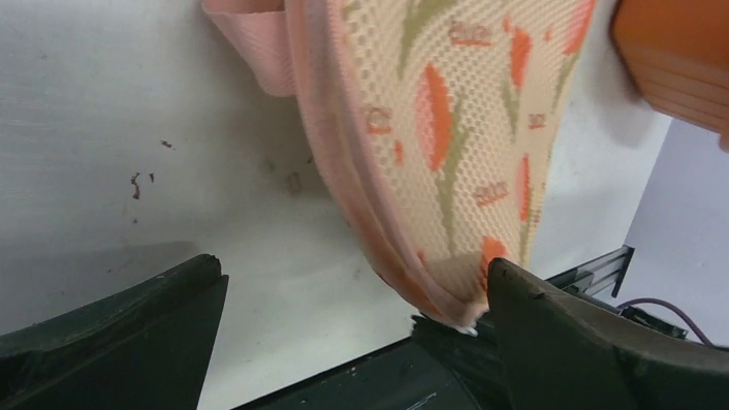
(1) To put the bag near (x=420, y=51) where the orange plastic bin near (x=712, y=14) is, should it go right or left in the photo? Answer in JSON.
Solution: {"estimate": "right"}
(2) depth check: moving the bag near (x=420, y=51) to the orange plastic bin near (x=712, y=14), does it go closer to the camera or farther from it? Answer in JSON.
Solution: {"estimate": "farther"}
